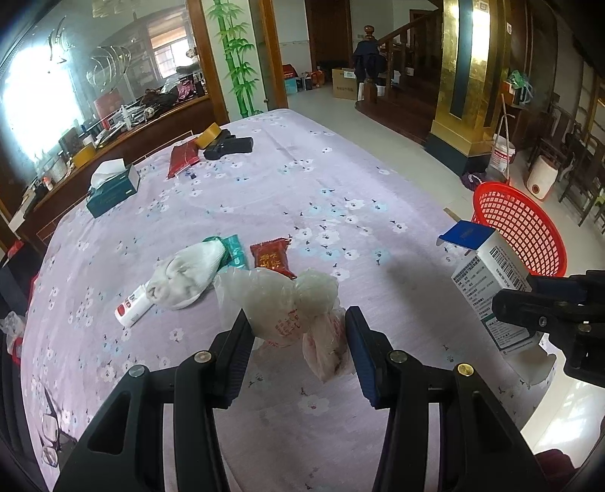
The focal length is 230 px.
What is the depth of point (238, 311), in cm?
10.4
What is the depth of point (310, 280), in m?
0.113
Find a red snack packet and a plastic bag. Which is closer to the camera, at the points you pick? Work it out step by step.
Red snack packet: pixel (269, 255), depth ≈ 24.4 cm
Plastic bag: pixel (282, 310), depth ≈ 10.1 cm
Depths: 10.1 < 24.4
Answer: plastic bag
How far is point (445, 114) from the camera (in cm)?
139.4
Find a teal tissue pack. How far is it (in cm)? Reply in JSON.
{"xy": [123, 185], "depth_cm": 40.7}
